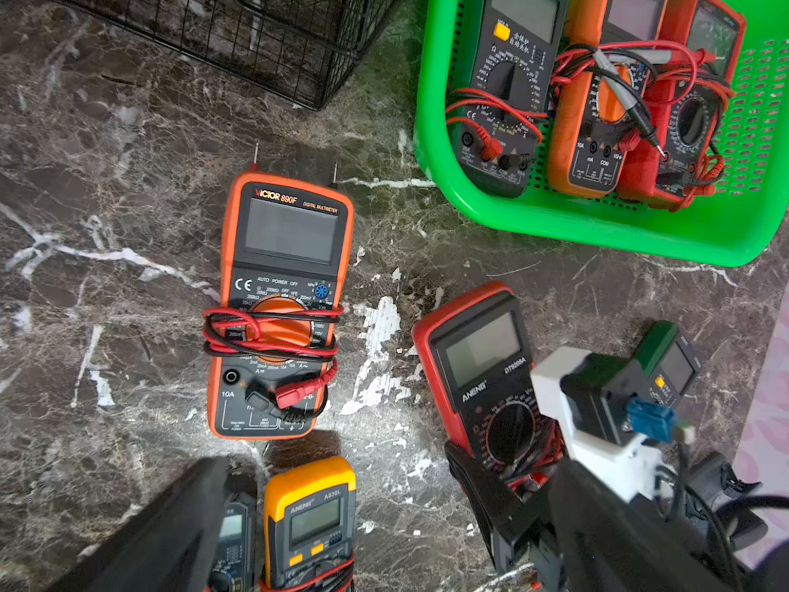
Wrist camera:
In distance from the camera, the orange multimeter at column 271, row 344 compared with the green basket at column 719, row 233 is closer.
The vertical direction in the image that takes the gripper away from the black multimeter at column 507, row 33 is down.
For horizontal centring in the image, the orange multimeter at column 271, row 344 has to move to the right.
